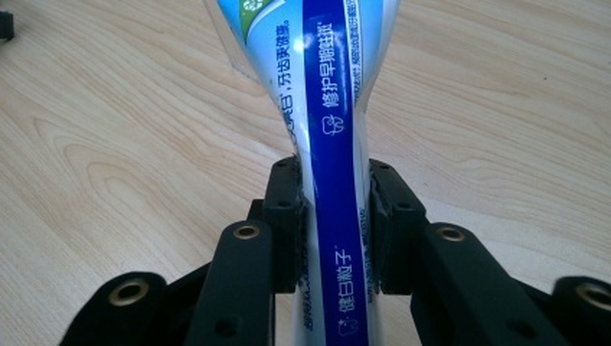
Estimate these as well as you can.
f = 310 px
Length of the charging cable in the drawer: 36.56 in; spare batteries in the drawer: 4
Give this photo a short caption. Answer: Gripper holding a toothpaste tube
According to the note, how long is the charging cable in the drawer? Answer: 36.56 in
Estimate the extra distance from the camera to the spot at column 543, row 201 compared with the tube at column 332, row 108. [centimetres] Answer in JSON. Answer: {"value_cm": 11.0}
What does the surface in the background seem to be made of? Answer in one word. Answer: Wood
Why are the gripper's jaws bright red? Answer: The gripper's jaws are black, not red.
